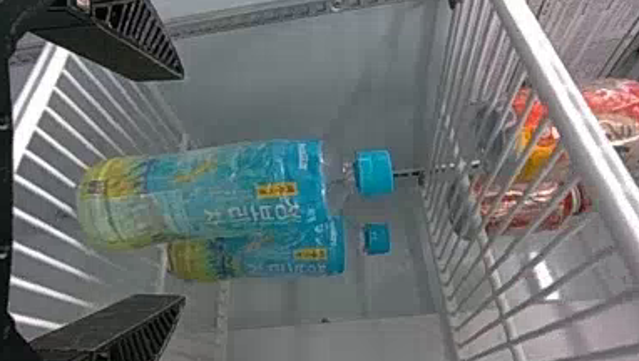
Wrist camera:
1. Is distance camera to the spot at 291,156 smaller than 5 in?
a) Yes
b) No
b
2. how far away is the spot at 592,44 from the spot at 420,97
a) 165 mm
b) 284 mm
a
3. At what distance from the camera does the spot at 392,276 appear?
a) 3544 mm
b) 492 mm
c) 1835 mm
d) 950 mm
b
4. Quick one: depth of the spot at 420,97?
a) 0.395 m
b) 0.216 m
a
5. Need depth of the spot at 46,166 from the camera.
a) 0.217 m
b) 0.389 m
a
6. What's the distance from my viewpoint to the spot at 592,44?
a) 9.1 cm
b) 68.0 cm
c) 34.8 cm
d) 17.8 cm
c
